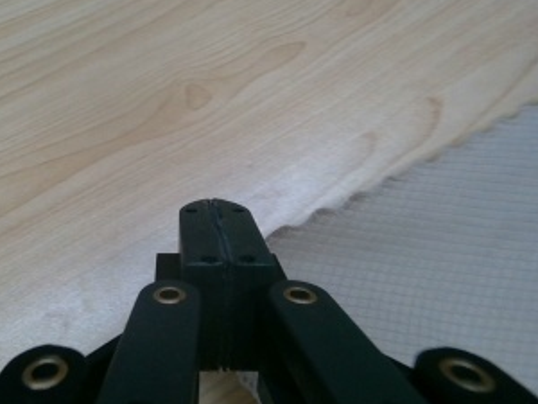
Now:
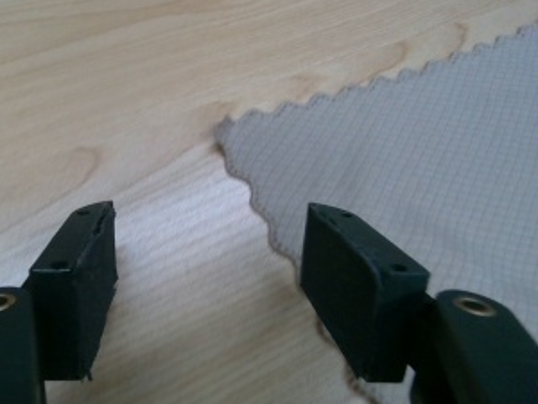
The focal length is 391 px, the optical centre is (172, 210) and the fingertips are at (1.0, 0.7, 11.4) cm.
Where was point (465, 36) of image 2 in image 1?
[439, 113]
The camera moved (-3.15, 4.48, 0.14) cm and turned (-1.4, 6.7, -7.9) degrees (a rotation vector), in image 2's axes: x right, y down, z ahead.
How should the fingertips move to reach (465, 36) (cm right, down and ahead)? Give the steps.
Match in image 1: (439, 113)
Lens distortion: small
Without the rotation = (439, 113) rotated by (1.4, -6.7, 7.9) degrees = (388, 142)
Disparity in y = 142 − 36 = 106 px
Pixels from centre = 142 − 210 = -68 px
Depth = (focal length × move down − pixels from centre × move ahead) ÷ disparity = (391 × 4.48 − (-68) × 0.14) ÷ 106 = (1751.68 − (-9.52)) ÷ 106 = 1761.2 ÷ 106 = 16.6 cm
Right of the camera ≈ 12.6 cm
Down from the camera ≈ -7.5 cm
Offset = (right, down, depth) − fingertips = (12.6, -7.5, 16.6) − (1.0, 0.7, 11.4) = (11.6, -8.2, 5.2) cm
Would the fingertips close on that exact spot? no
